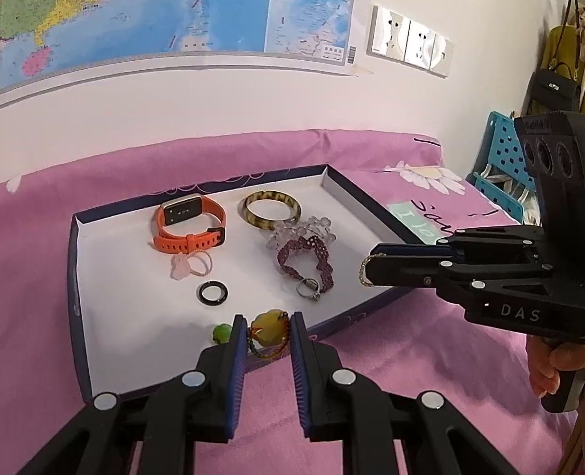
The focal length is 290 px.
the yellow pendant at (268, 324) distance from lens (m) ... 0.12
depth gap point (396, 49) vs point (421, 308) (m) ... 0.16
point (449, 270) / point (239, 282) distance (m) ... 0.16
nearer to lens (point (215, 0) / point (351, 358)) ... point (351, 358)
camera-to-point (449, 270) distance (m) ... 0.14
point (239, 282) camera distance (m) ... 0.23
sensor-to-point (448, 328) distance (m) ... 0.23
